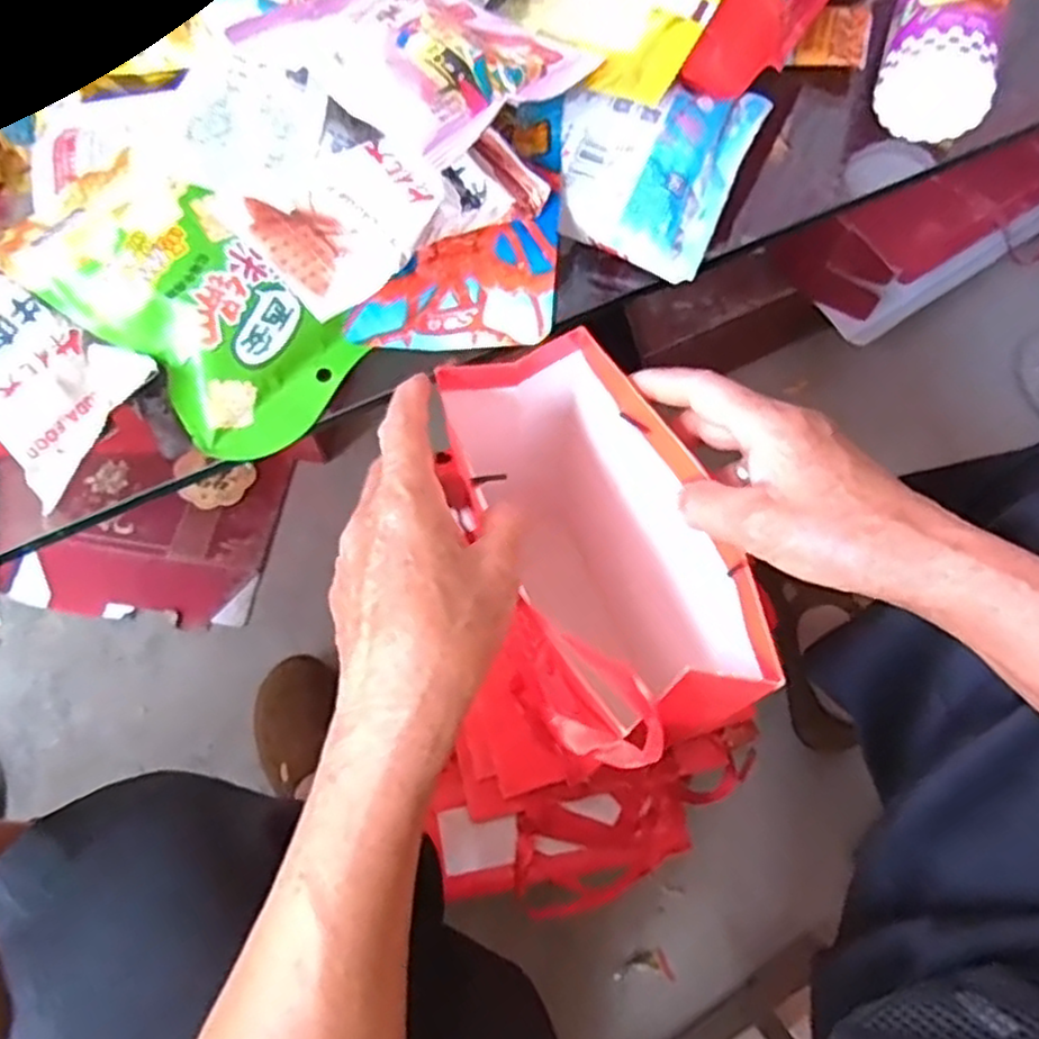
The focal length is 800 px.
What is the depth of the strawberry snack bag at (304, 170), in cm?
35.6
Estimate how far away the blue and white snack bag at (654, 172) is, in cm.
40.3
